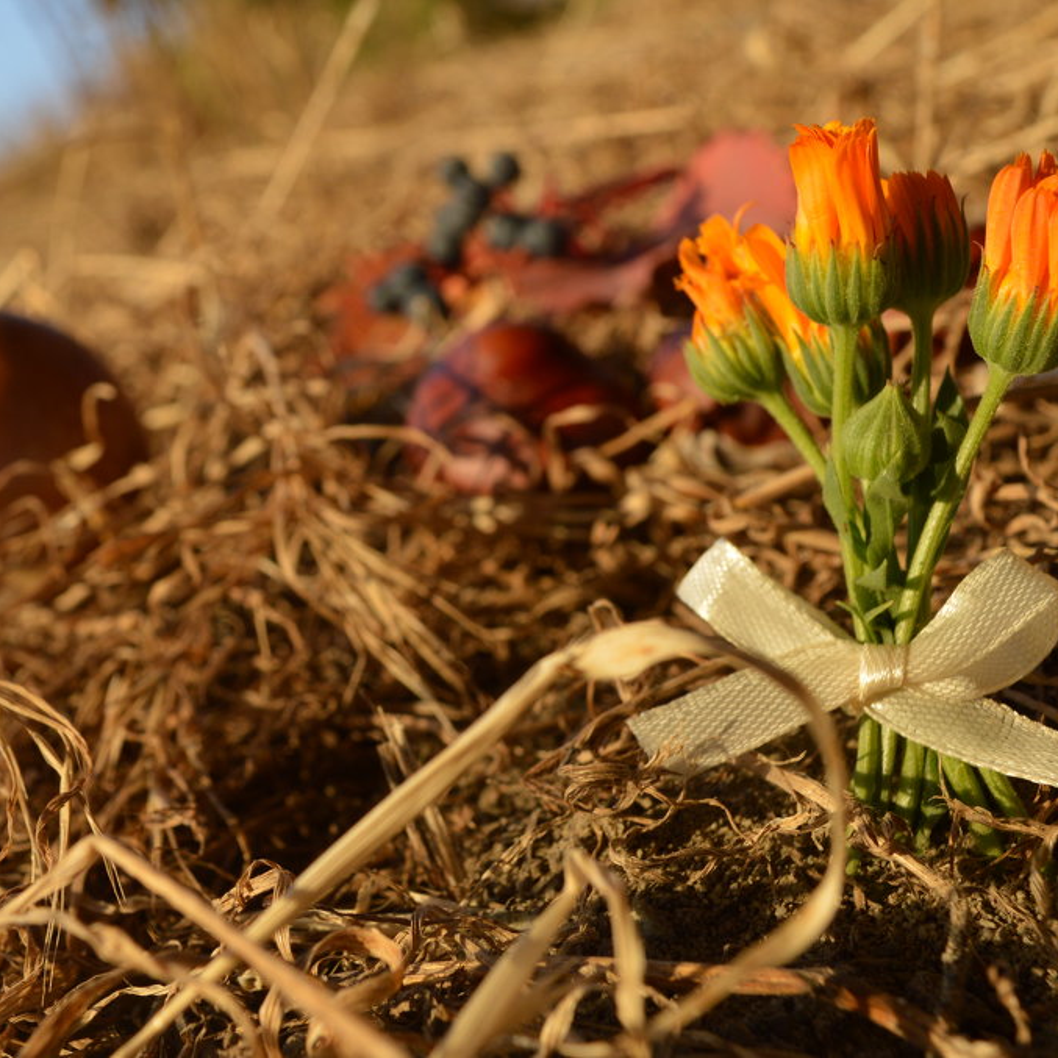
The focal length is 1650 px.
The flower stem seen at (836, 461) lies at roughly 21 cm from the camera.
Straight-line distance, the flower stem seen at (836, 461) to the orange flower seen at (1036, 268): 3 cm.
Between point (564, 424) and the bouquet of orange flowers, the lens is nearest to the bouquet of orange flowers.
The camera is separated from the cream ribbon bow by 21 cm.
